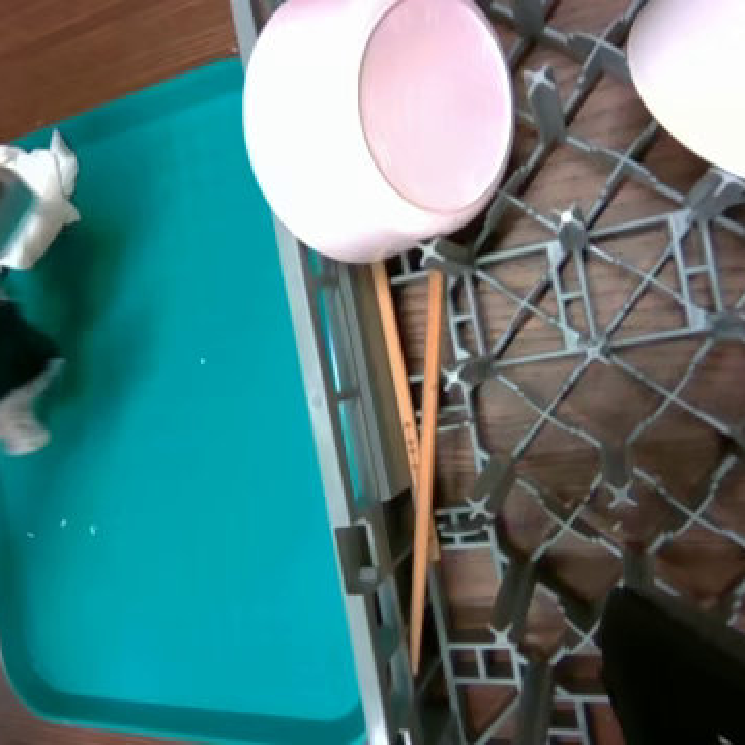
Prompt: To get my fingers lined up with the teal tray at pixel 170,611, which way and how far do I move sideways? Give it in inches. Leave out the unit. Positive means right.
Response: -3.1

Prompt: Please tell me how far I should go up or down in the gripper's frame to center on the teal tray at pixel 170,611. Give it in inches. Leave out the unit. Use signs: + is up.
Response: -10.2

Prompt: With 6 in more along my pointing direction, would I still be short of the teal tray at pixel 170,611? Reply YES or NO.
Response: YES.

